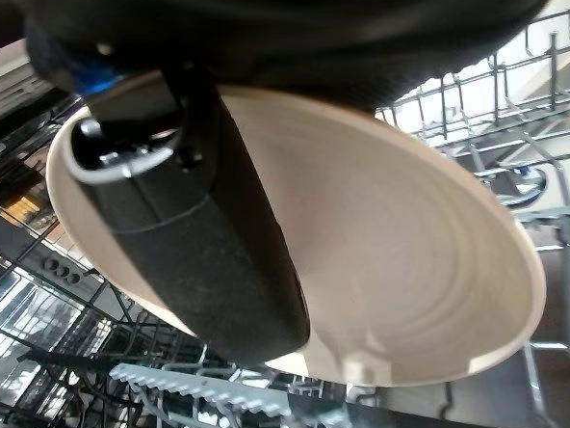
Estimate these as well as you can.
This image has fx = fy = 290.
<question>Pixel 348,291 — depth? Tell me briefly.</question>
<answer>Maybe 178 millimeters.</answer>
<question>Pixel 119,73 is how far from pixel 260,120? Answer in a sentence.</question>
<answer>I get 45 millimeters.</answer>
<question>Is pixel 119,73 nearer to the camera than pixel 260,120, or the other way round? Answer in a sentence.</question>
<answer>The nearer one is pixel 119,73.</answer>
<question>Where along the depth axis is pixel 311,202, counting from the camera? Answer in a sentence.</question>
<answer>That's 133 millimeters.</answer>
